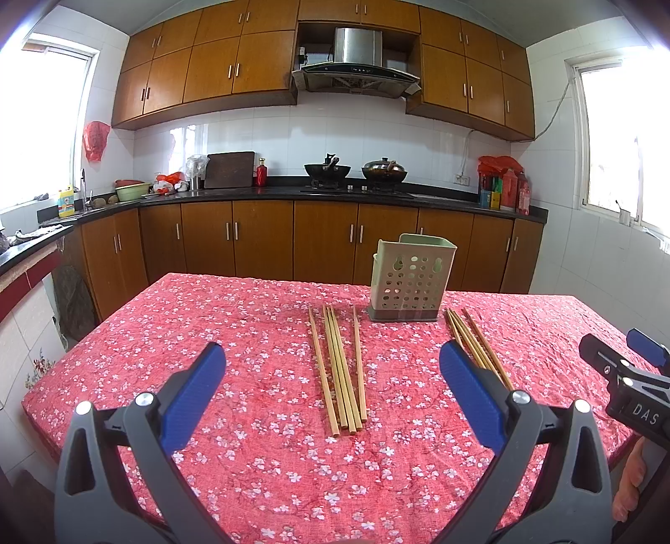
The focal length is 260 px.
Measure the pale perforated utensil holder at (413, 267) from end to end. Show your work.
Actual size ≈ 15.1 cm
Opposite edges: (408, 321), (416, 234)
Size in pixels = sqrt((416 - 408)^2 + (321 - 234)^2) = 87 px
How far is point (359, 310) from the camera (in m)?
0.456
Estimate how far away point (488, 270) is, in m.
1.606
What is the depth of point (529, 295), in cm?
55.4
